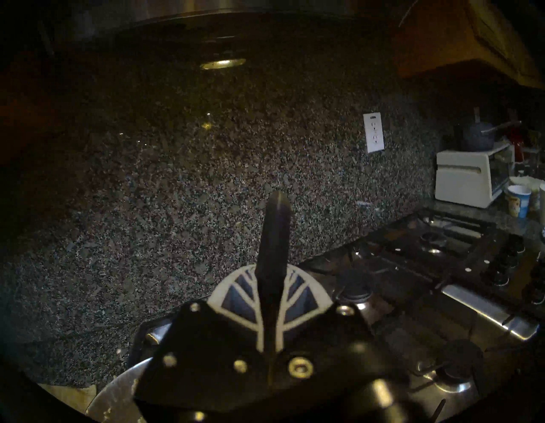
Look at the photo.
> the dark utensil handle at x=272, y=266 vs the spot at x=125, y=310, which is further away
The spot at x=125, y=310 lies farther out.
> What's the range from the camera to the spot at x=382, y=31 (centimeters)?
Roughly 51.9 cm from the viewpoint.
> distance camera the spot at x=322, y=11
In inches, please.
The camera is 16.4 in from the spot at x=322, y=11.
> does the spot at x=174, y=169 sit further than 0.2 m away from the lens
Yes
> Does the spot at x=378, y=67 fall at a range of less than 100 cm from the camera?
Yes
